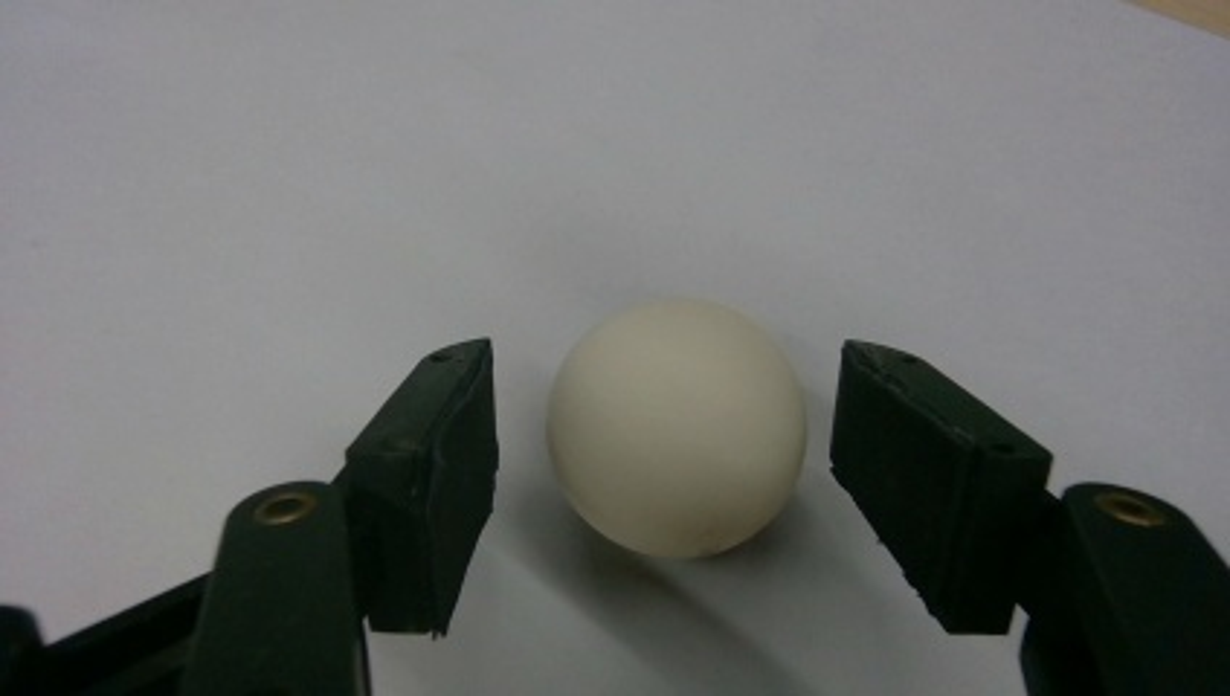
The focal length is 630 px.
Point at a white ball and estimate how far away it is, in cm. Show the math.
Position in the image: (677, 419)
Edges: (549, 427), (805, 427)
Span in the image = 805 - 549 = 256 px
Real span ≈ 3.7 cm
Depth = focal length * real span / span in the image = 630 * 3.7 / 256 = 9.1 cm
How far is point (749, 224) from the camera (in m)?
0.14
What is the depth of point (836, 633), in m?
0.10
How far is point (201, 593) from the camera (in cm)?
5.8
